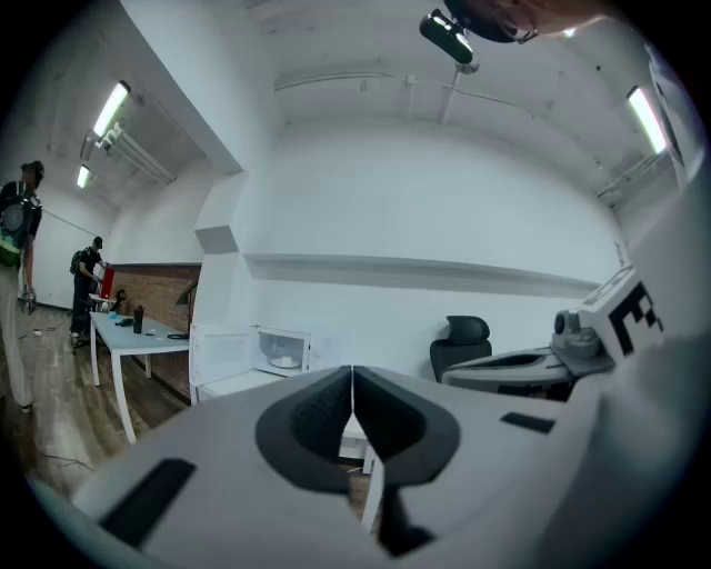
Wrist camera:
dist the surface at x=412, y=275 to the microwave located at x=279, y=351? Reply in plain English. Looks like 0.969 meters.
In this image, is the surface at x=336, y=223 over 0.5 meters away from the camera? Yes.
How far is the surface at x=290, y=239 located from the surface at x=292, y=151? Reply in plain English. Best guess: 0.963 meters.
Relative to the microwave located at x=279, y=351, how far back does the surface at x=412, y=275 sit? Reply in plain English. Around 0.228 meters deeper.
